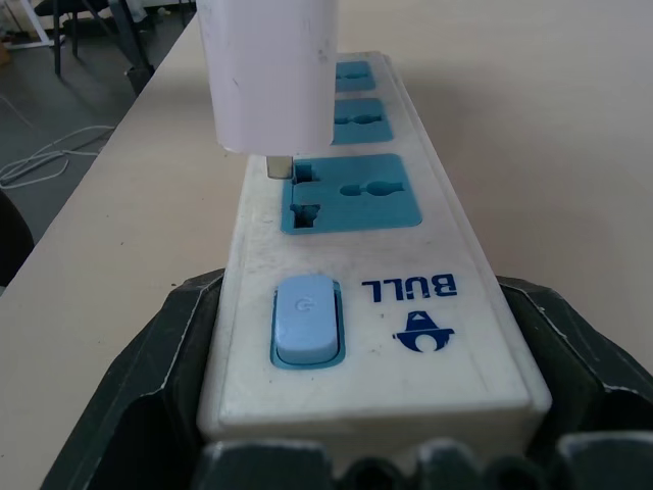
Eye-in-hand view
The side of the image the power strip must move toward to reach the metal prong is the left.
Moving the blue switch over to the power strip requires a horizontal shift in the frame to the right.
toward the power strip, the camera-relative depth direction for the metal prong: closer
